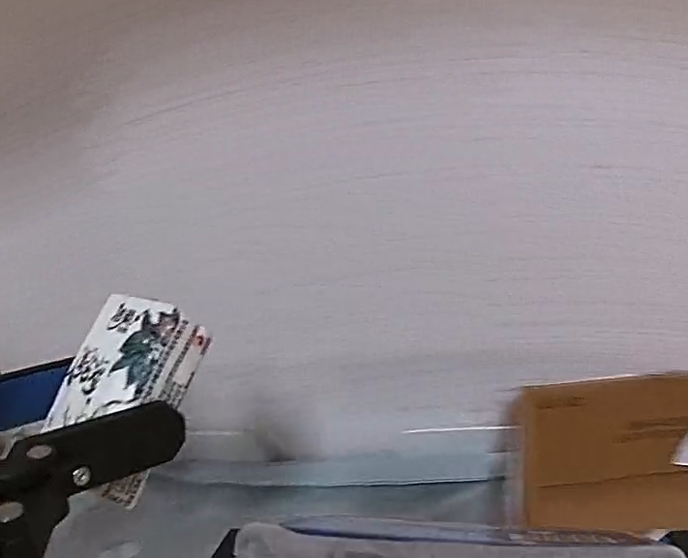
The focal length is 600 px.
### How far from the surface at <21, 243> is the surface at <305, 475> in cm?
26.7

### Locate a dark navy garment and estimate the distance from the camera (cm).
Not in frame.

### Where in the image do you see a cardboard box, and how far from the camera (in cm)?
<650, 441>, 32.6 cm

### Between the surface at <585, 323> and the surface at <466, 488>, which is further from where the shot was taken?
surface at <466, 488>

